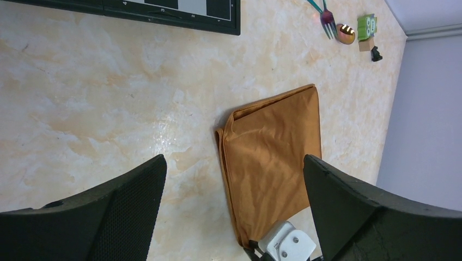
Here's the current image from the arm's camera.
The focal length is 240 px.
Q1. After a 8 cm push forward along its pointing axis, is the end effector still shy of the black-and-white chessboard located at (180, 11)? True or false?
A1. true

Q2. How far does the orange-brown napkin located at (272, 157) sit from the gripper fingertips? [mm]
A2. 271

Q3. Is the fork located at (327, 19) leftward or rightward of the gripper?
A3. right

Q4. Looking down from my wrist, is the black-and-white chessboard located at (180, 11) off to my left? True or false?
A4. true

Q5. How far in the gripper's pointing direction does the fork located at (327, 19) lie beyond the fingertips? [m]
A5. 0.376

